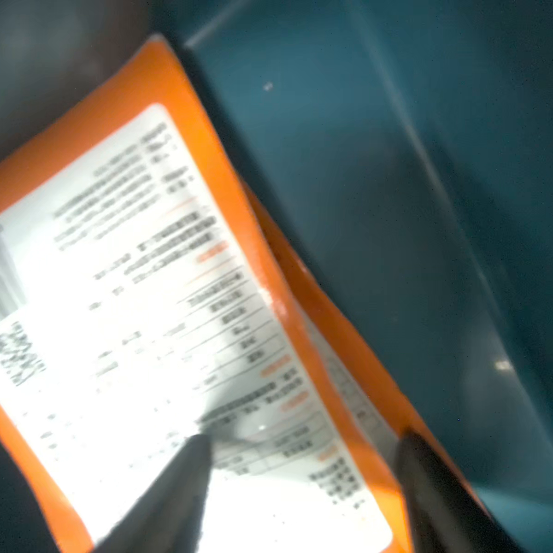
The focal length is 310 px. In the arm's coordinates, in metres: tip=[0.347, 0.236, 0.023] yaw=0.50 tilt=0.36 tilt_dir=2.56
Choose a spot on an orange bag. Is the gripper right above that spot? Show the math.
Orange bag: at (93, 289)
Where the gripper would land: (304, 449)
Gap right in the image ≈ -0.059 m
Gap up in the image ≈ 0.046 m
Image right, in the arm's axes = (cos(yaw), sin(yaw)) = (cos(0.50), sin(0.50)) = (0.878, 0.479)
Image up, in the arm's axes = (-sin(yaw), cos(yaw)) = (-0.479, 0.878)
Move = gap right × image right + gap up × image up = -0.059 × (0.878, 0.479) + 0.046 × (-0.479, 0.878) = (-0.074, 0.012) m
Goal = tip + move = (0.347, 0.236) + (-0.074, 0.012) = (0.273, 0.248) m
Distance to move = √((-0.074)² + 0.012²) = 0.075 m
Lined up (within 0.02 m)? 0.075 ≥ 0.02, so no
